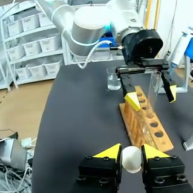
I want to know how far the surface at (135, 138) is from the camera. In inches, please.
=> Roughly 12.7 in.
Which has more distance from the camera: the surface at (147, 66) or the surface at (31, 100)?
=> The surface at (31, 100).
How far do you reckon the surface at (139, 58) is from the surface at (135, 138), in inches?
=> Roughly 8.2 in.
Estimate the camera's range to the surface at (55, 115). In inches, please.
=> Roughly 18.3 in.
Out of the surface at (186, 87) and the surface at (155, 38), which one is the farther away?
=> The surface at (186, 87).
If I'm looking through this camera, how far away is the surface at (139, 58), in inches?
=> Roughly 10.8 in.
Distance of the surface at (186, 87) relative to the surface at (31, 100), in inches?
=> Roughly 79.2 in.
